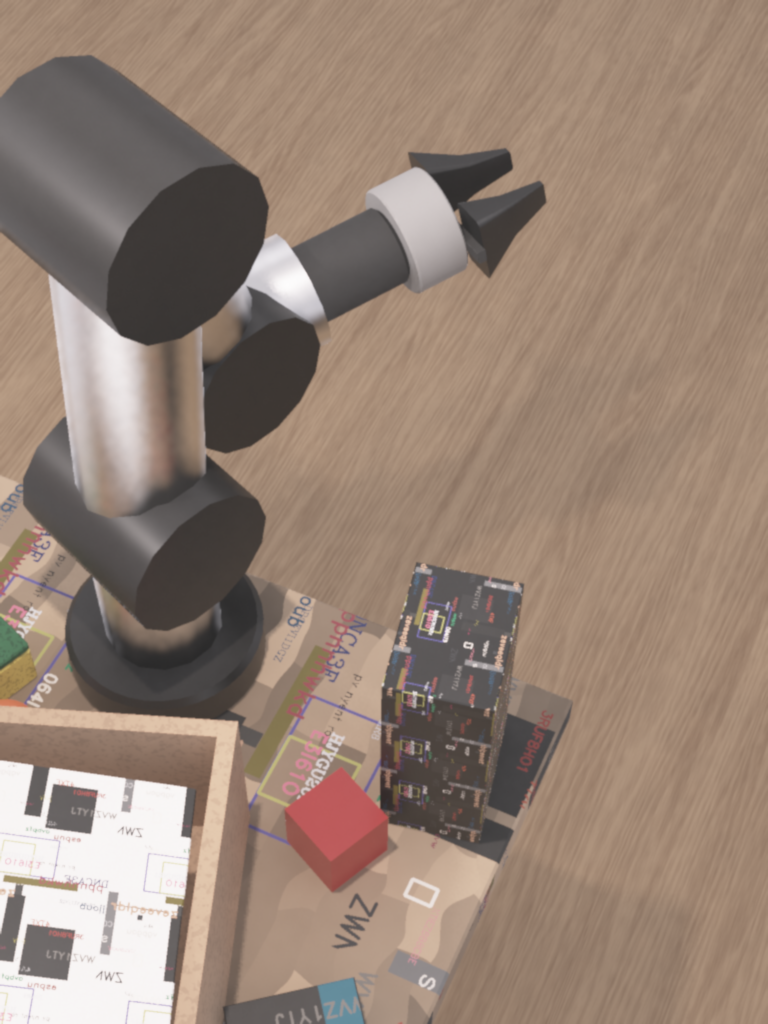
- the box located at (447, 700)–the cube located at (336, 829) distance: 14 centimetres
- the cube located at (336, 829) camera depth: 99 centimetres
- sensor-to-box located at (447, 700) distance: 90 centimetres
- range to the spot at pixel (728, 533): 192 centimetres
